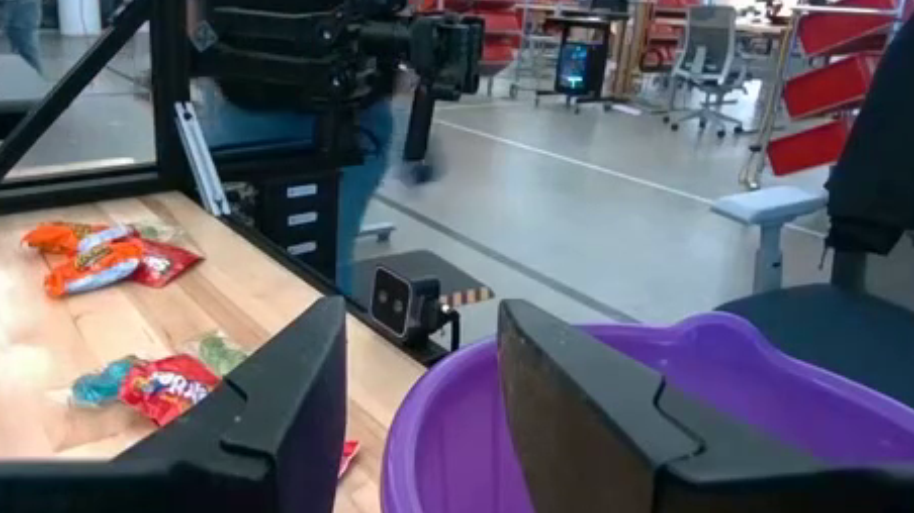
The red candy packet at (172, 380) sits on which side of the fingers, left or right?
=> Left
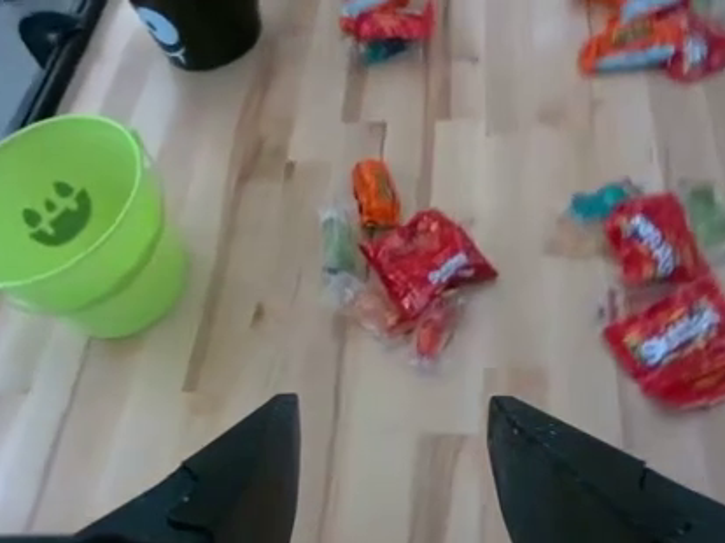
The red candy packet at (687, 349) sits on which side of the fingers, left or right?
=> Right
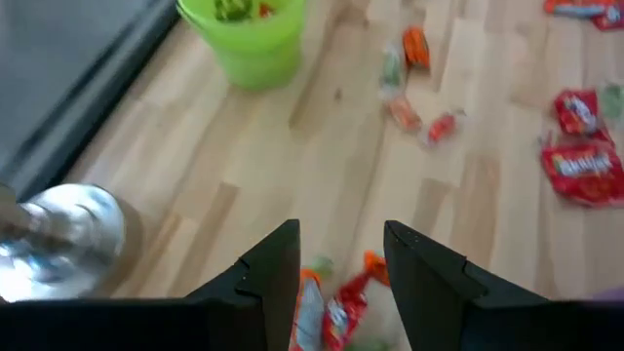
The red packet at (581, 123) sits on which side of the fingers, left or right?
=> Right
